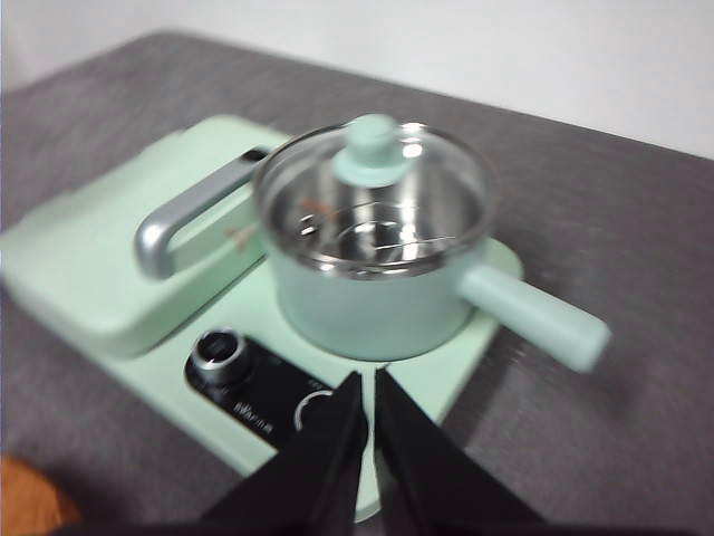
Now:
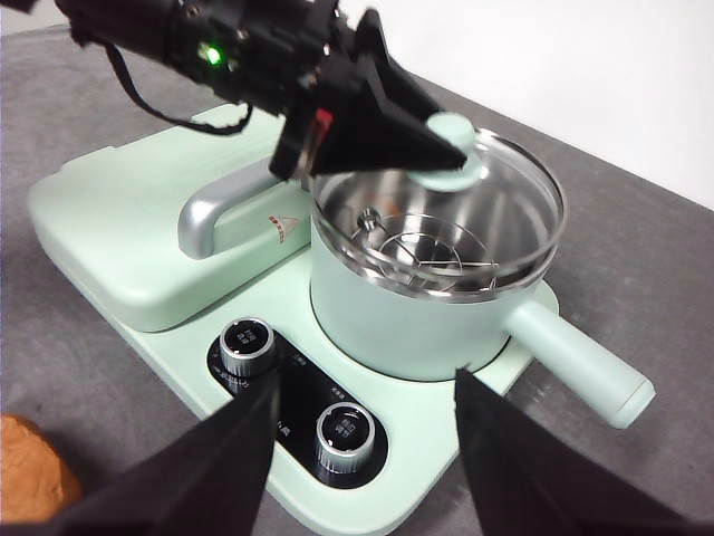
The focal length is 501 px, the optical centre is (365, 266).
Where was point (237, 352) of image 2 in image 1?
[210, 362]
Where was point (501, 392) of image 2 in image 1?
[473, 357]
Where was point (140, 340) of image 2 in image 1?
[118, 368]
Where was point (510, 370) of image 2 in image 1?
[479, 334]
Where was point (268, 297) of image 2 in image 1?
[235, 305]
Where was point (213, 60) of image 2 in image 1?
moved
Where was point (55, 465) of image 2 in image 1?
[51, 496]
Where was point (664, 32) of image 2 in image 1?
out of view
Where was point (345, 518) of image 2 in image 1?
hidden
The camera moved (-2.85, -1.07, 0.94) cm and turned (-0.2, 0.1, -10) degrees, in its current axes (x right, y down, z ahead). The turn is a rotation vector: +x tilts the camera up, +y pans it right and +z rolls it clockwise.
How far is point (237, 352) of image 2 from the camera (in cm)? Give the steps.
In image 1: (210, 362)
Lens distortion: small
Corrected for the turn = (210, 362) rotated by (0.2, -0.1, 10) degrees = (195, 332)
Disparity in x = 195 − 237 = -42 px
Pixels from centre = 195 − 365 = -170 px
Depth = (focal length × move right − pixels from centre × move ahead) / disparity = (501 × (-2.85) − (-170) × 0.94) / (-42) = (-1427.85 − (-159.8)) / (-42) = -1268.05 / (-42) = 30.2 cm
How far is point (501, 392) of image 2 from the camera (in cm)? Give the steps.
In image 1: (473, 357)
Lens distortion: small
Corrected for the turn = (473, 357) rotated by (0.2, -0.1, 10) degrees = (455, 372)
Disparity in x = 455 − 501 = -46 px
Pixels from centre = 455 − 365 = 90 px
Depth = (focal length × move right − pixels from centre × move ahead) / disparity = (501 × (-2.85) − 90 × 0.94) / (-46) = (-1427.85 − 84.6) / (-46) = -1512.45 / (-46) = 32.9 cm
